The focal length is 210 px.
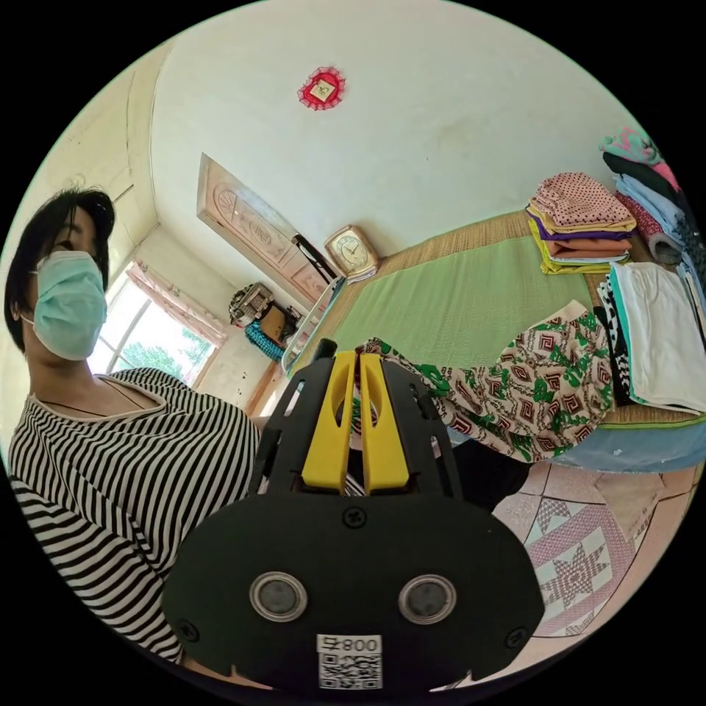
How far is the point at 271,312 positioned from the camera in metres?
2.868

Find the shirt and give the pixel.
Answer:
[544,397]

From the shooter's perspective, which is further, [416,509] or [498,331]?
[498,331]

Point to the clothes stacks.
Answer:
(588, 220)

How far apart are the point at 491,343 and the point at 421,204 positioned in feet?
3.048

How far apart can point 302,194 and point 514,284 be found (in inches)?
58.15

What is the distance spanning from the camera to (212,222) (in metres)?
1.938

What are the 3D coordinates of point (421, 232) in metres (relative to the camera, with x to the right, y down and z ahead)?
(0.413, -0.787, 1.111)

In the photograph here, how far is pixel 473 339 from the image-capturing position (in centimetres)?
59.4

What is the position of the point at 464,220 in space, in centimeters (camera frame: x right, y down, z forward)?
(61.2, -77.4, 90.4)

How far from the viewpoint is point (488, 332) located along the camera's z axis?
566mm

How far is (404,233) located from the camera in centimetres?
117.3

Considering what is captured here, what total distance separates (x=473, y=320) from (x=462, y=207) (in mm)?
740

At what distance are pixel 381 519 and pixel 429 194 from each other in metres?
1.318

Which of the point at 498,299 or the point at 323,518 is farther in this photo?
the point at 498,299

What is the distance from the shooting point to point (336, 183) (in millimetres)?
1037

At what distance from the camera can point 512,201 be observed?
66.7cm

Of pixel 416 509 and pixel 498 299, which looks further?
pixel 498 299

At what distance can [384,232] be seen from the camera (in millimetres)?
1226
